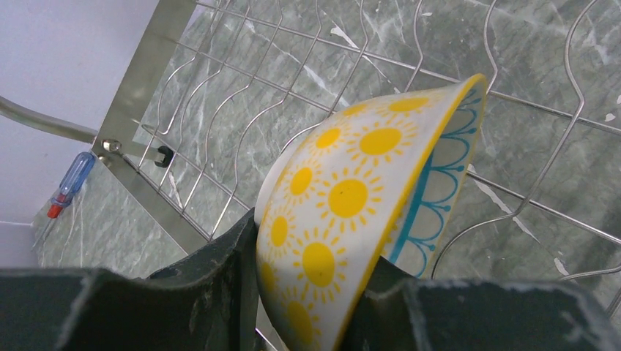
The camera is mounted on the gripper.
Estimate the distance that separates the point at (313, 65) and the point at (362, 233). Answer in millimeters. 225 millimeters
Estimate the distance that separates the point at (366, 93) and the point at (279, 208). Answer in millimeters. 172 millimeters
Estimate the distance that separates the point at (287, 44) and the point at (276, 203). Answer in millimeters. 233 millimeters
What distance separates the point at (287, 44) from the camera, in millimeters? 289 millimeters
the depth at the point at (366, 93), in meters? 0.241 meters
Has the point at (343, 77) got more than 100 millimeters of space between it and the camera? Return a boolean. true
